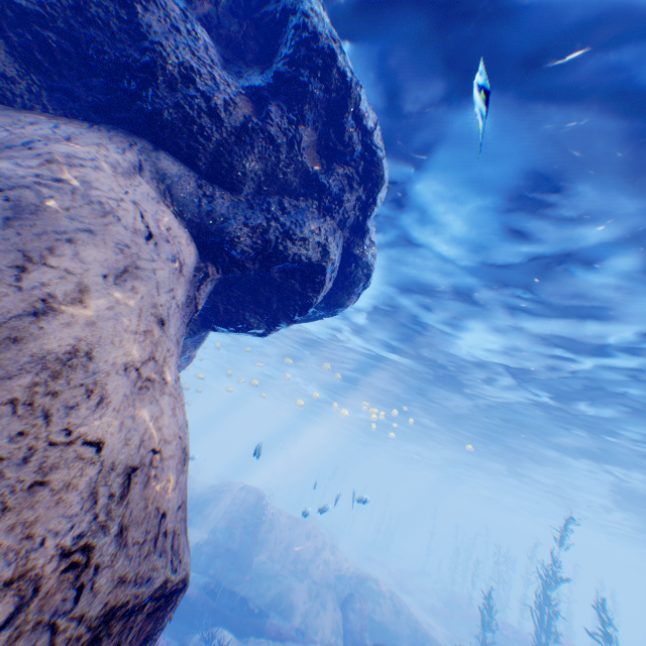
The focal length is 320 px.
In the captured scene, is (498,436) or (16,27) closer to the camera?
(16,27)

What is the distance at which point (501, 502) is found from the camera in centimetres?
4809

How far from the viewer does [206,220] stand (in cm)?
434

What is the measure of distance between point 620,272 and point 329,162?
738 cm

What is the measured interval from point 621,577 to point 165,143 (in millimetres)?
123521

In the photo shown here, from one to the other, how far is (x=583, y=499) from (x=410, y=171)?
33.2 meters

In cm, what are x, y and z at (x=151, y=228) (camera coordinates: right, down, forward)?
(-181, -100, 342)

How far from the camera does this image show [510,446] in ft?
73.8

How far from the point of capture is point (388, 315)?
13477mm

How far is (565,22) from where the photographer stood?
14.7ft

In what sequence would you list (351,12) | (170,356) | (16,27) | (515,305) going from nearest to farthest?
(170,356), (16,27), (351,12), (515,305)

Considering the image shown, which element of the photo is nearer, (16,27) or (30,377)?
(30,377)

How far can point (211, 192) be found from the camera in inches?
167

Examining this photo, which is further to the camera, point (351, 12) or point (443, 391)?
point (443, 391)

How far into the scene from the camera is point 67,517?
6.18 feet

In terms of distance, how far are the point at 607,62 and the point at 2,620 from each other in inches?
326

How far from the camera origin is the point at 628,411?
12.5 metres

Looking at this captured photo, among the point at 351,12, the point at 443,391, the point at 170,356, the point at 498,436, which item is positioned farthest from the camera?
the point at 498,436

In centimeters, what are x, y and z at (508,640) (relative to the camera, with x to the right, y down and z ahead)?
(1161, 1990, 2025)

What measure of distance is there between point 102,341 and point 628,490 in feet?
97.1

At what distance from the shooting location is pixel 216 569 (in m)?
14.2

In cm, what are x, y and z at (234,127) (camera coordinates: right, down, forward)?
(-112, -247, 408)

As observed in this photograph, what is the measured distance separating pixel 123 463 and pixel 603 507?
123 ft
